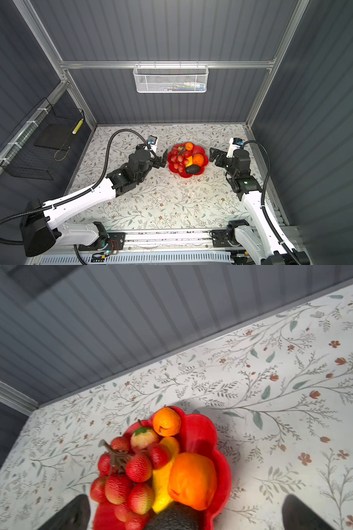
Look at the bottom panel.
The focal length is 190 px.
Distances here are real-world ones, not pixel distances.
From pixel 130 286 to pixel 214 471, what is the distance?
0.430 metres

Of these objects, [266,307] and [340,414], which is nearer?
[340,414]

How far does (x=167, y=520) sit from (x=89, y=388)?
558 mm

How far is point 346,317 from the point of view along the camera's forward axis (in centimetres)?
34.9

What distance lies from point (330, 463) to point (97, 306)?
57.7 centimetres

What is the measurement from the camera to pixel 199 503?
0.857ft

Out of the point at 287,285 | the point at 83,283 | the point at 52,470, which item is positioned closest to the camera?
the point at 287,285

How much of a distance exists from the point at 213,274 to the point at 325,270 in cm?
24.8

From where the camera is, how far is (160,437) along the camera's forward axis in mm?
371

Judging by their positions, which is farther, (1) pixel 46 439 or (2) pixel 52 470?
(1) pixel 46 439

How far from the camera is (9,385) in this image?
788 mm

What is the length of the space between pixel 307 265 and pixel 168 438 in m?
0.457

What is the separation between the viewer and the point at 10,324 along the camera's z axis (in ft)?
1.877

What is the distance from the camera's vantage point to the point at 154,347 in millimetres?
602

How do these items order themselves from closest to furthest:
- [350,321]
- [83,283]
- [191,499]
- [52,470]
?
[191,499]
[350,321]
[83,283]
[52,470]

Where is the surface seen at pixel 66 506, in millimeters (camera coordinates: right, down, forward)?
(-45, 42, 83)

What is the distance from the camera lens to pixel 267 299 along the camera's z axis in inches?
18.32

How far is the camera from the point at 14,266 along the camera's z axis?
0.453m

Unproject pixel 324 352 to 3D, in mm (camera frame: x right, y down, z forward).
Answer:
(270, -77, 338)

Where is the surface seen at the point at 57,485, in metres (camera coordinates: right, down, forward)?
(-0.298, 0.208, 0.506)

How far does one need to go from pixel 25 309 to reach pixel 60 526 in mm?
639

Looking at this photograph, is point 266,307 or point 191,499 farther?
point 266,307

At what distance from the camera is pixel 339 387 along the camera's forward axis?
0.294 meters
